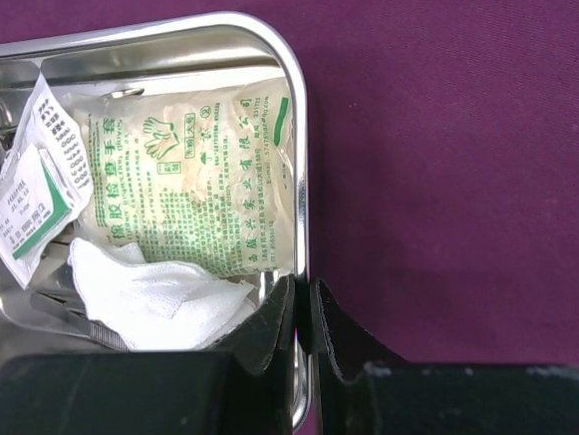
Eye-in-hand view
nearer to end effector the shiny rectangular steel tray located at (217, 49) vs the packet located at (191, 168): the packet
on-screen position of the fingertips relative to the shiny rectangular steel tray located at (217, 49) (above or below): below
